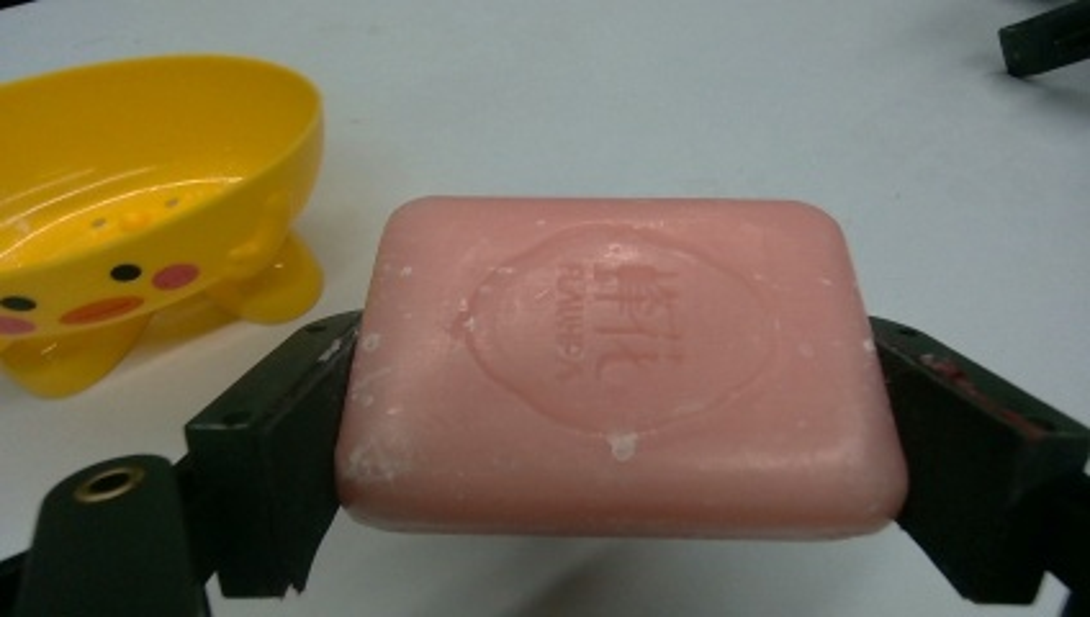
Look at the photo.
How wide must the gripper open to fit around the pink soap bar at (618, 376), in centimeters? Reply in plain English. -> The width across the pink soap bar at (618, 376) works out to 4.8 centimeters.
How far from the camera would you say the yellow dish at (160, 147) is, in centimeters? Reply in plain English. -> Along the camera's viewing axis, the yellow dish at (160, 147) is 16.8 centimeters out.
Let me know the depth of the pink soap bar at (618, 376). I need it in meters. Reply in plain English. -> The estimated depth of the pink soap bar at (618, 376) from the camera is 0.074 meters.
